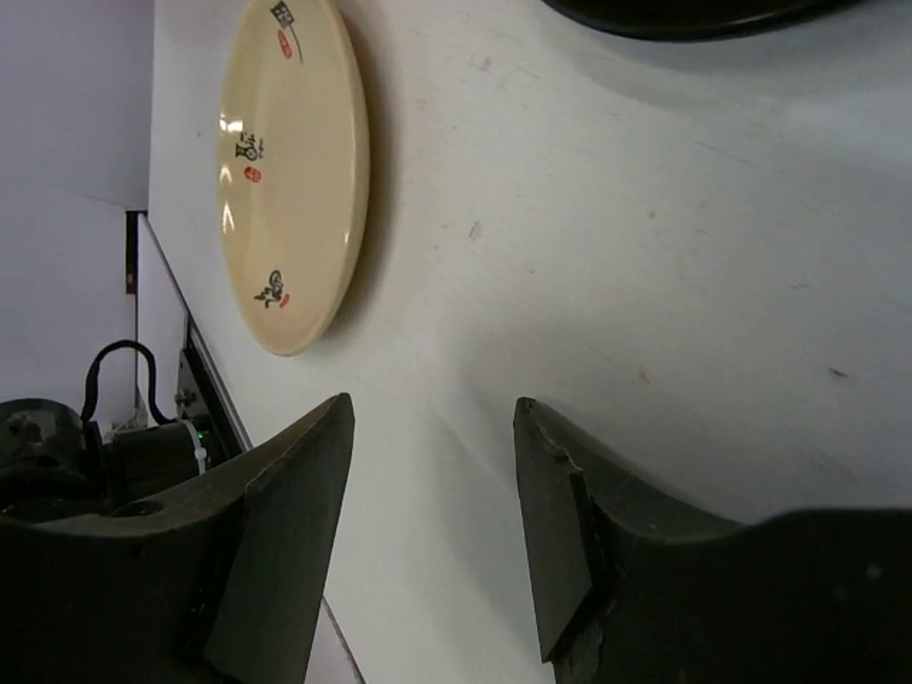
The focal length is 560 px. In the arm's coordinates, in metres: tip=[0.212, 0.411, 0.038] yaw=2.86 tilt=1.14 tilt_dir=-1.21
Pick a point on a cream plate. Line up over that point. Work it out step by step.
Cream plate: at (292, 121)
Spot straight below the gripper: (491, 405)
Gap right in the image ≈ -0.121 m
Gap up in the image ≈ 0.110 m
Image right, in the arm's axes = (cos(yaw), sin(yaw)) = (cos(2.86), sin(2.86)) = (-0.961, 0.278)
Image up, in the arm's axes = (-sin(yaw), cos(yaw)) = (-0.278, -0.961)
Move = gap right × image right + gap up × image up = -0.121 × (-0.961, 0.278) + 0.110 × (-0.278, -0.961) = (0.086, -0.139) m
New position = tip + move = (0.212, 0.411) + (0.086, -0.139) = (0.298, 0.272) m
Distance to move = √(0.086² + (-0.139)²) = 0.163 m
Lined up before the move (within 0.02 m)? 0.163 ≥ 0.02, so no
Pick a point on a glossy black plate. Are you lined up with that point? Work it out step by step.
Glossy black plate: at (647, 20)
Spot straight below the gripper: (491, 405)
Gap right in the image ≈ 0.063 m
Gap up in the image ≈ 0.077 m
Image right, in the arm's axes = (cos(yaw), sin(yaw)) = (cos(2.86), sin(2.86)) = (-0.961, 0.278)
Image up, in the arm's axes = (-sin(yaw), cos(yaw)) = (-0.278, -0.961)
Move = gap right × image right + gap up × image up = 0.063 × (-0.961, 0.278) + 0.077 × (-0.278, -0.961) = (-0.082, -0.056) m
New position = tip + move = (0.212, 0.411) + (-0.082, -0.056) = (0.130, 0.355) m
Distance to move = √((-0.082)² + (-0.056)²) = 0.099 m
Lined up (within 0.02 m)? 0.099 ≥ 0.02, so no
